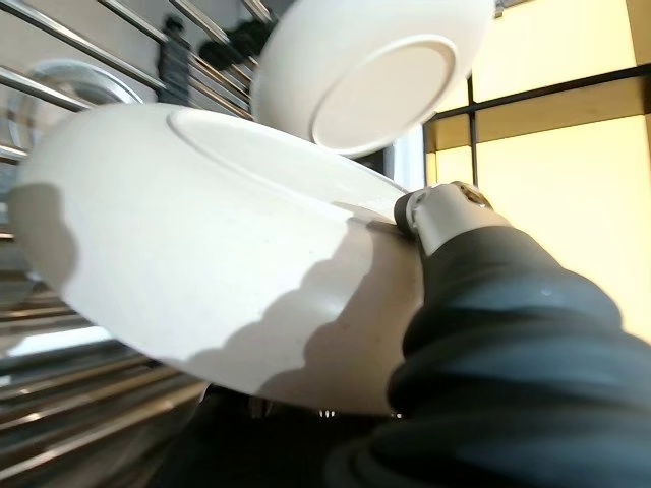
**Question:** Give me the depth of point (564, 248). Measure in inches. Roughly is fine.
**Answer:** 15 in

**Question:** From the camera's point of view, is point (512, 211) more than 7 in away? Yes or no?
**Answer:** yes

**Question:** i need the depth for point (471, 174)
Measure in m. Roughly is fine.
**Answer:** 0.44 m

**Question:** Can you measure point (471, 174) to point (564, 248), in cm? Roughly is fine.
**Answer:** 15 cm

